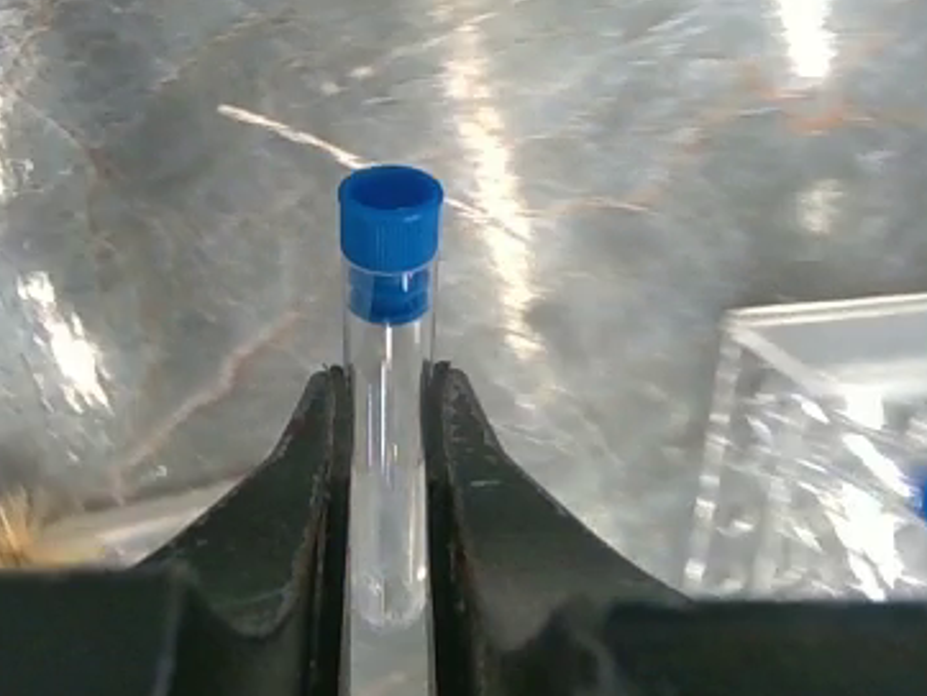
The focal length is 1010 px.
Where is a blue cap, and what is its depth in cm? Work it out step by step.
Position in the image: (387, 203)
Opposite edges: (390, 167), (390, 323)
Size in pixels = 323 − 167 = 156 px
True size ≈ 2.0 cm
Distance = focal length × true size ÷ size in pixels = 1010 × 2.0 ÷ 156 = 12.9 cm
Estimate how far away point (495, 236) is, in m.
0.22
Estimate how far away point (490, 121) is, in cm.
20.8
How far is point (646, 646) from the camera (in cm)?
3.5
